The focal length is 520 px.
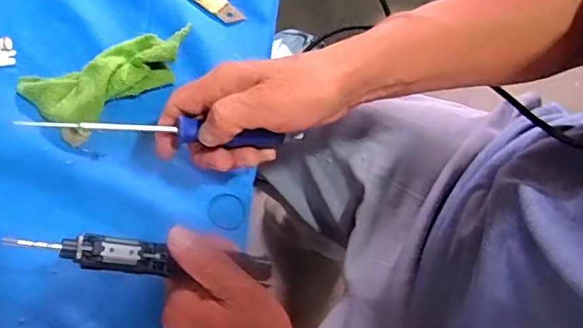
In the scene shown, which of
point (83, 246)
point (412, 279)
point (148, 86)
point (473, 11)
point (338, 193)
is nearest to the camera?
point (83, 246)

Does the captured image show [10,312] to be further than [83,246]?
Yes

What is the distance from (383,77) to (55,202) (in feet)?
0.882

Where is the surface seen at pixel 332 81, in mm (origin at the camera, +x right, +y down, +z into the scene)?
(26, -53, 330)

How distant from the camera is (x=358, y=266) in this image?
53.0 cm

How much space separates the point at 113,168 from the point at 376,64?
22.2cm

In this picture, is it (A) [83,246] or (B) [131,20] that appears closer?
(A) [83,246]

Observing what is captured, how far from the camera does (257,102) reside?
12.41 inches

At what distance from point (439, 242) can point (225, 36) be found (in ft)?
0.866

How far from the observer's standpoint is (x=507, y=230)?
1.299 feet

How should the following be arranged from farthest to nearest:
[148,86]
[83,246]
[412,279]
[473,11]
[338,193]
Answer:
[338,193]
[412,279]
[148,86]
[473,11]
[83,246]

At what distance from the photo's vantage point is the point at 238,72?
323 mm

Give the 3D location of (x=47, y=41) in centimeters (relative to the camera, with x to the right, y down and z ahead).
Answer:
(-21.4, -10.8, 43.5)

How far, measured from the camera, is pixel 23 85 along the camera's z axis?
419mm

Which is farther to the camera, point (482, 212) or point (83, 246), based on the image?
point (482, 212)

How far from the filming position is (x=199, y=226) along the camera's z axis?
16.02 inches

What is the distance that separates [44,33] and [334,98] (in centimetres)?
27.7

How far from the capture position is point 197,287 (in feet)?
1.095

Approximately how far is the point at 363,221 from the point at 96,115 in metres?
0.280

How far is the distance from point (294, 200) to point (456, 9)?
0.311 metres

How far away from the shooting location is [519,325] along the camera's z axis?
37.1cm

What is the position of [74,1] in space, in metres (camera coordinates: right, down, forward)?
(-0.195, -0.146, 0.444)

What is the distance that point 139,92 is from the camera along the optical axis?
1.384 ft
